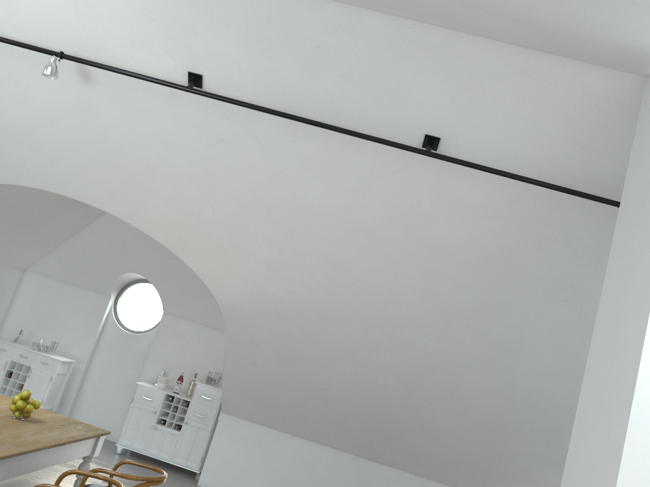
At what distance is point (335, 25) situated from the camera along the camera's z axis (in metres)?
4.30

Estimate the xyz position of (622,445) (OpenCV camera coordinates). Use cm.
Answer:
(136, 92, 288)

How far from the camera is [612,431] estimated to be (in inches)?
119

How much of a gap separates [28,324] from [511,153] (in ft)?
24.3

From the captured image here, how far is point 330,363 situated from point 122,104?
11.0 feet

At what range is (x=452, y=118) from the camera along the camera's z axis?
4.52 meters

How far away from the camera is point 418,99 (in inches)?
177

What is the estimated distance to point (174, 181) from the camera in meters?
5.64

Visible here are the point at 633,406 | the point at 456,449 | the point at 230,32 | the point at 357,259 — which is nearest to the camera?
the point at 633,406

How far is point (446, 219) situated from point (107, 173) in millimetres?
3104

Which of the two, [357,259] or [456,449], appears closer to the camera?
[357,259]

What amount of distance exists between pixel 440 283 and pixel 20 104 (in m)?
4.04

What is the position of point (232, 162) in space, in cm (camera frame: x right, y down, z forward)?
(-78, -69, 532)

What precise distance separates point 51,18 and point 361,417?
16.8 ft

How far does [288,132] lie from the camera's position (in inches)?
196

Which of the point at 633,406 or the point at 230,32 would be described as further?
the point at 230,32

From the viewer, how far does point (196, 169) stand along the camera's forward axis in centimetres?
548

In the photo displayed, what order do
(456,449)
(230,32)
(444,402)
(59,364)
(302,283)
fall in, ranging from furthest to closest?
(59,364) → (456,449) → (444,402) → (302,283) → (230,32)

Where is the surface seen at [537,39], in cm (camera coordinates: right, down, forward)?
(124, -120, 365)

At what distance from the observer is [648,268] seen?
10.3ft

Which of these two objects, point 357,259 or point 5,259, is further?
point 5,259

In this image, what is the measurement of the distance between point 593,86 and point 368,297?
2.75m

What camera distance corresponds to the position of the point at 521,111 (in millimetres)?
4347
